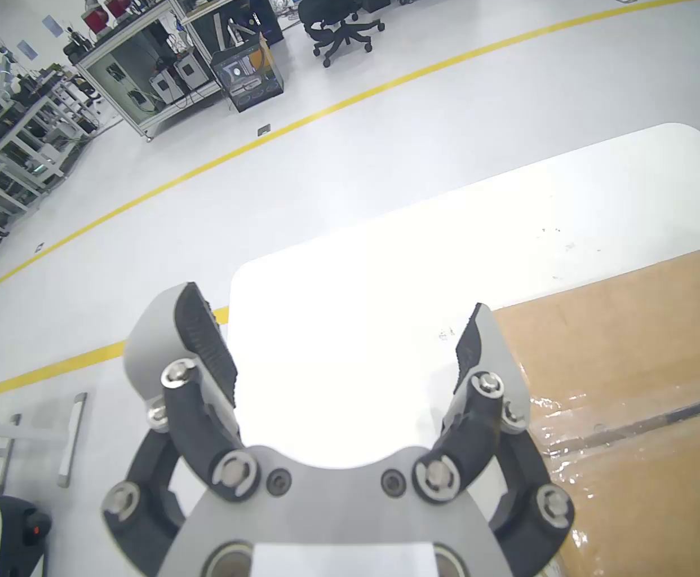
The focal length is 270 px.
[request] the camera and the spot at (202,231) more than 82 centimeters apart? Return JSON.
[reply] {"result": true}
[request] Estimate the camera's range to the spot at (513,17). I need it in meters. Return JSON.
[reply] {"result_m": 1.974}
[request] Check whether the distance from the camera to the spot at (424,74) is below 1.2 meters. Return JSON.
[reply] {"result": false}
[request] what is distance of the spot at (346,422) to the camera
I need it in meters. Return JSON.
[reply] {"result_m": 0.414}
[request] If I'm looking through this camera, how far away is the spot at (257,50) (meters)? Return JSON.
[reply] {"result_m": 2.121}
